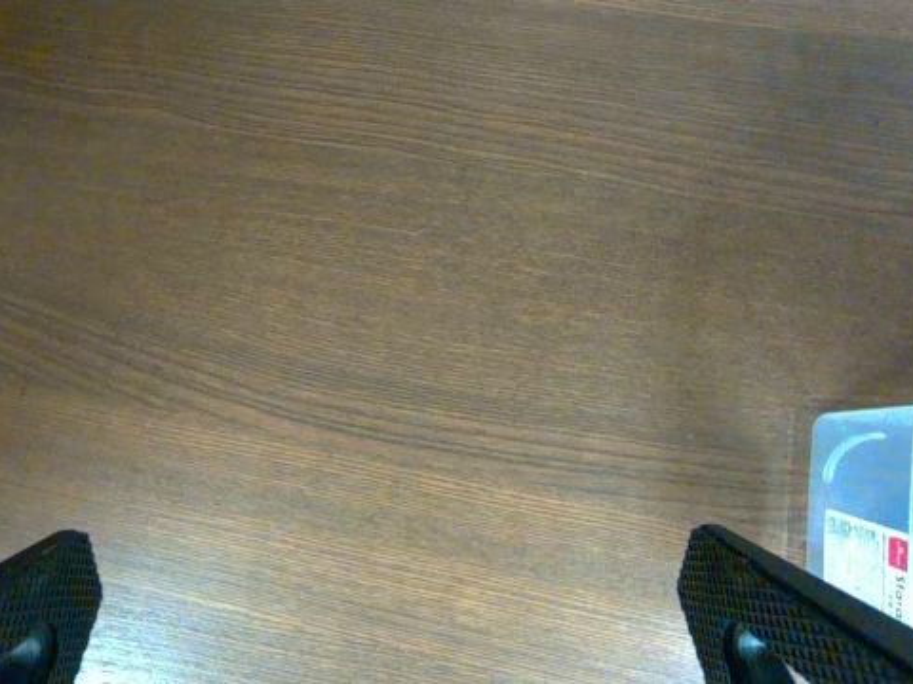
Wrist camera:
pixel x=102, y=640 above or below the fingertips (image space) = below
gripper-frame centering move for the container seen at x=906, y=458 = right 20.1 centimetres and down 7.3 centimetres
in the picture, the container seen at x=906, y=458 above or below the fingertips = above
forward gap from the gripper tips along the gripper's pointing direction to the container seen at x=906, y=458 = 12.4 centimetres
